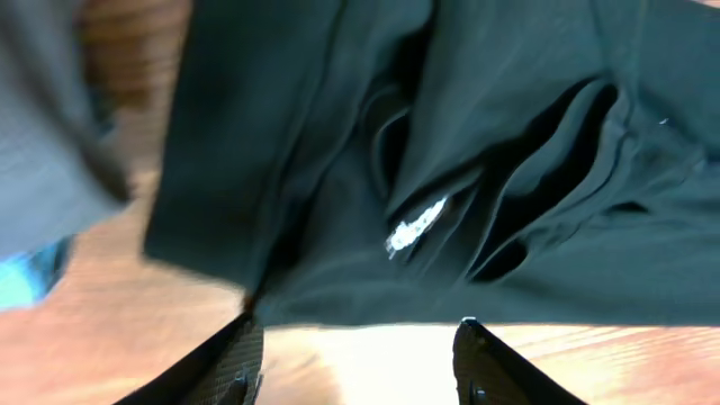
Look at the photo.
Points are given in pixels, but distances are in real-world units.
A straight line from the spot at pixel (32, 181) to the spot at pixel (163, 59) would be eight centimetres long.
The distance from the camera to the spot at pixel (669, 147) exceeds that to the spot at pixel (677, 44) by three centimetres.
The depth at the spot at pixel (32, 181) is ten centimetres.
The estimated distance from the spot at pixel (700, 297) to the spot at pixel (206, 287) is thirty-eight centimetres.
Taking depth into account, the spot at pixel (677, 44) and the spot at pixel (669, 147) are six centimetres apart.
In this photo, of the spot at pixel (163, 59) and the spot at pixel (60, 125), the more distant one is the spot at pixel (163, 59).
